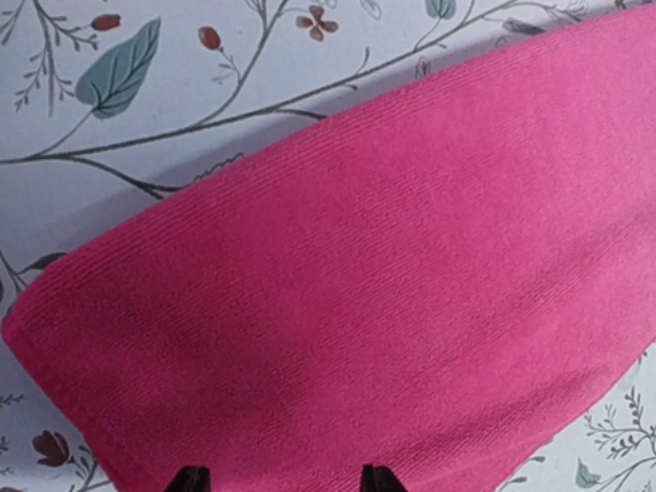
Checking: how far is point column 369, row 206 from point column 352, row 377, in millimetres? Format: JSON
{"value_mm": 50}
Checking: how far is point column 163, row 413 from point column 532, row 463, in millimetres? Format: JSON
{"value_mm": 145}
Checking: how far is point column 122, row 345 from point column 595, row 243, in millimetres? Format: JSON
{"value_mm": 169}
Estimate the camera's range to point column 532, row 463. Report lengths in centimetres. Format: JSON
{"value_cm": 16}
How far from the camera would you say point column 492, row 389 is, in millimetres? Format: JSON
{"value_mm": 146}
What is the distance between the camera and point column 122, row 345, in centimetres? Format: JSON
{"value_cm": 11}
